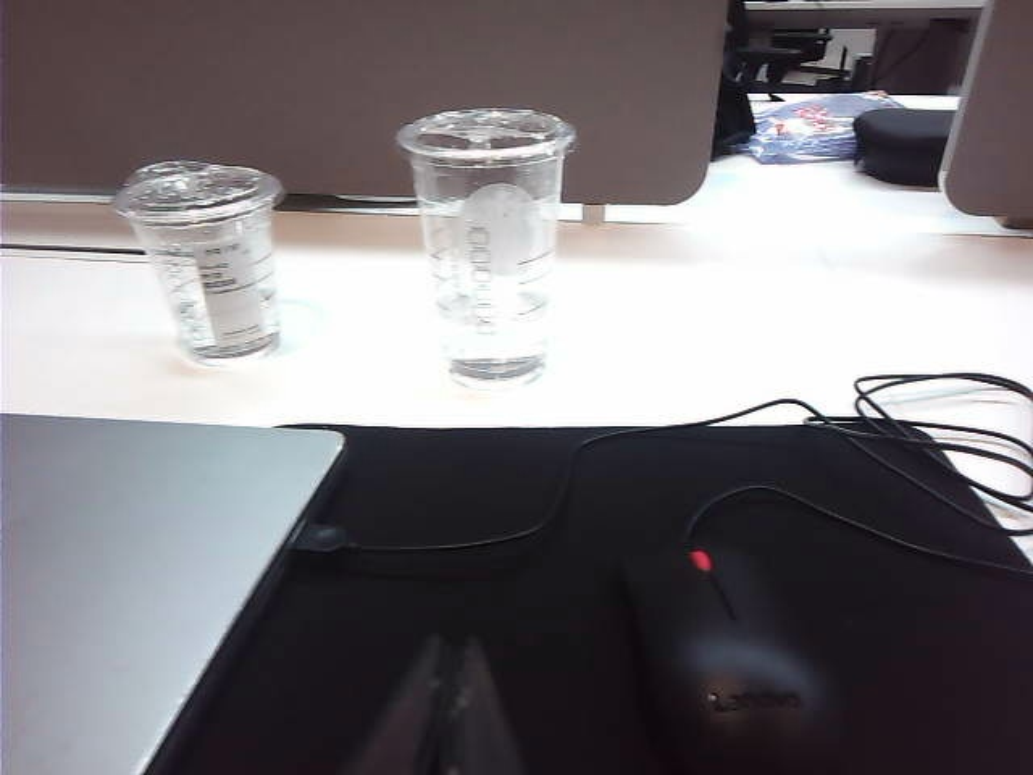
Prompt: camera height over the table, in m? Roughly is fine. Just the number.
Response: 0.23

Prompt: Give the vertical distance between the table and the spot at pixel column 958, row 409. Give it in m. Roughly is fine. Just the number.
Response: 0.00

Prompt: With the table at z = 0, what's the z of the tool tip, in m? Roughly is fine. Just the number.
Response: 0.15

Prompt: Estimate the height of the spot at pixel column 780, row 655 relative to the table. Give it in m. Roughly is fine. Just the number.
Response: 0.03

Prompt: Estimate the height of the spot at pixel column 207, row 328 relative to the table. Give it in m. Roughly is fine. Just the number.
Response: 0.03

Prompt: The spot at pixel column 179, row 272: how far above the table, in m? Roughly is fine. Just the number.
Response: 0.07

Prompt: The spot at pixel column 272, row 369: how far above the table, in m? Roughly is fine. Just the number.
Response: 0.00

